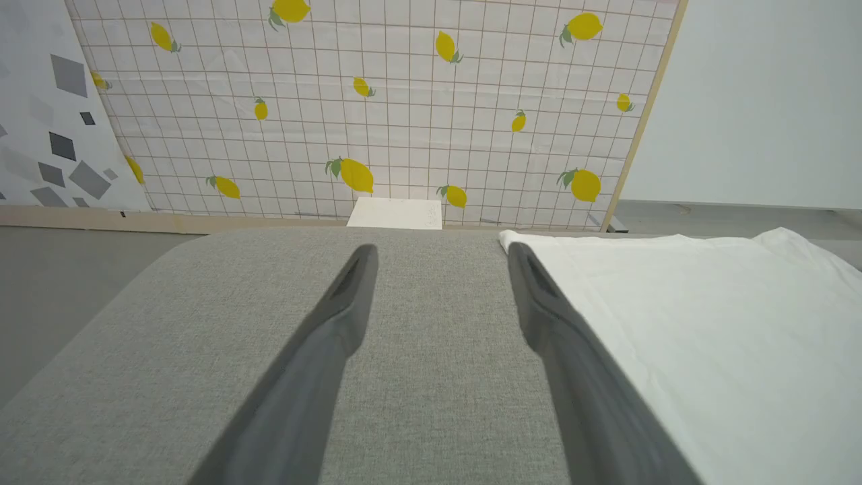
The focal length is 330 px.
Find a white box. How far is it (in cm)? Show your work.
Pixel: (396, 213)
Endpoints: (352, 211), (441, 215)
Size in the image = √((441 − 352)² + (215 − 211)²) = 89 px
Actual size ≈ 22.0 cm
Distance from the camera = focal length × actual size ÷ size in the image = 330 × 22.0 ÷ 89 = 81.6 cm
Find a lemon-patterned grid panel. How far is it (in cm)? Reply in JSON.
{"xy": [377, 101], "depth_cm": 74.8}
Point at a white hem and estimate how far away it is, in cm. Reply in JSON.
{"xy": [707, 323], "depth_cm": 25.1}
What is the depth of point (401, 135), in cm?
79.0
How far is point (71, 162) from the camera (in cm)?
81.8
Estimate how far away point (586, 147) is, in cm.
80.6
